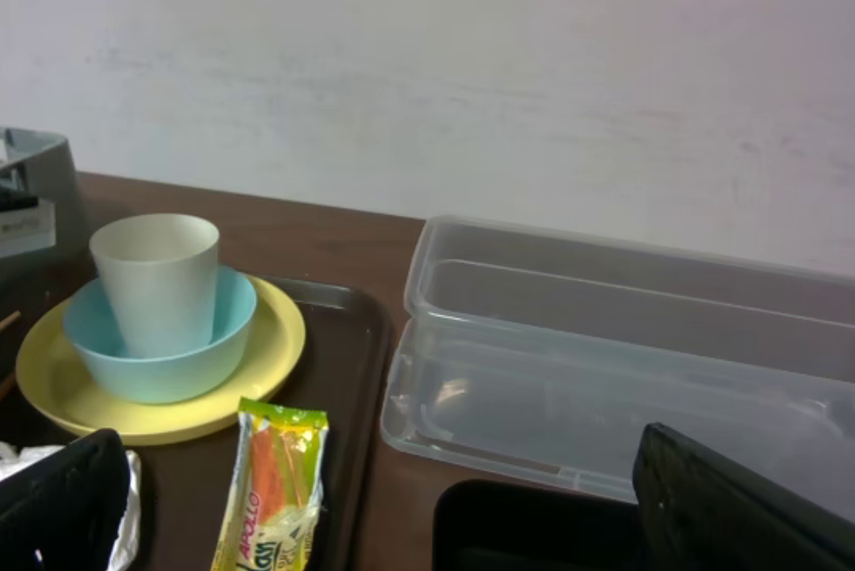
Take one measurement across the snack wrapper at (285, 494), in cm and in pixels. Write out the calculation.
Physical span: about 4.5 cm
Opposite edges: (231, 485), (322, 501)
Apparent span = sqrt((322 - 231)^2 + (501 - 485)^2) = 92 px
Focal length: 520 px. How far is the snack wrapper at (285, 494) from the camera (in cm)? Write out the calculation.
Distance = focal length * physical span / apparent span = 520 * 4.5 / 92 = 25.4 cm
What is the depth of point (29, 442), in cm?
29.0
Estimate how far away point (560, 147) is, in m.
0.54
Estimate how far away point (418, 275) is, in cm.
28.7
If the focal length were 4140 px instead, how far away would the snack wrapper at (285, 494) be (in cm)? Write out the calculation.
Distance = focal length * physical span / apparent span = 4140 * 4.5 / 92 = 202.5 cm
